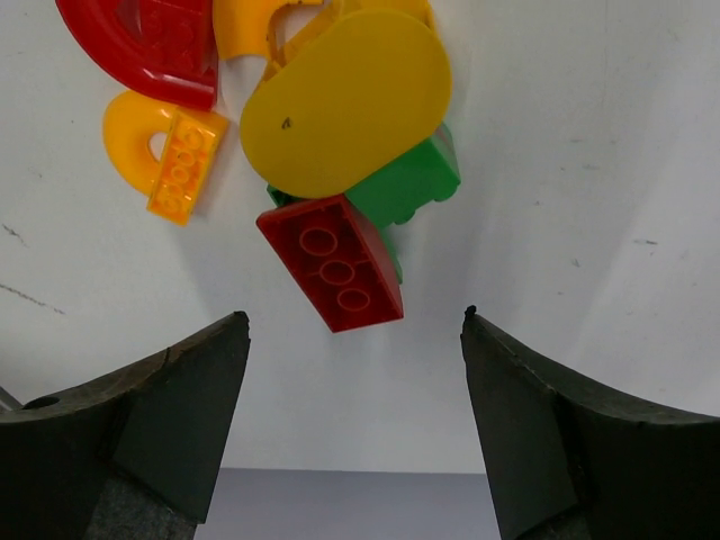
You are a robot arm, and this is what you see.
If a sheet were pulled sideways across the picture so it covered the red brick at (332, 276) before the orange arch at (169, 146), which side would it come from, left or right?
right
Suppose you stand behind the camera facing the same way. Which shoulder, left or right, is the orange arch at (169, 146) closer to?
left
